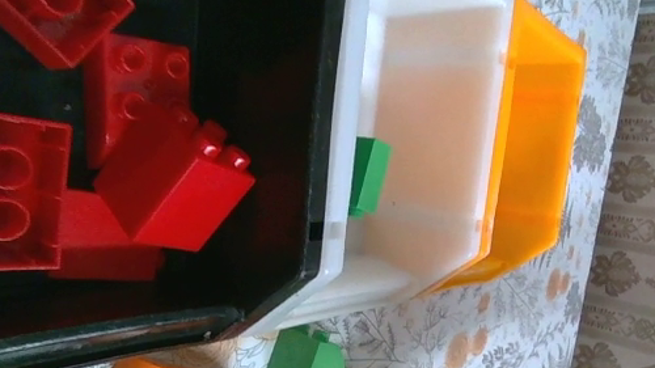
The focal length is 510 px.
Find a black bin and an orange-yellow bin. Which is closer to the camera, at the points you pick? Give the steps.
Black bin: at (320, 118), depth: about 17.8 cm
Orange-yellow bin: at (539, 146), depth: about 37.6 cm
Depths: 17.8 < 37.6
Closer to the camera: black bin
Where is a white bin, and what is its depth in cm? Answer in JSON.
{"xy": [427, 106], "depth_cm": 29.0}
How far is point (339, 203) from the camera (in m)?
0.193
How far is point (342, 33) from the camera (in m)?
0.179
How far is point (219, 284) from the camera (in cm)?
21.3
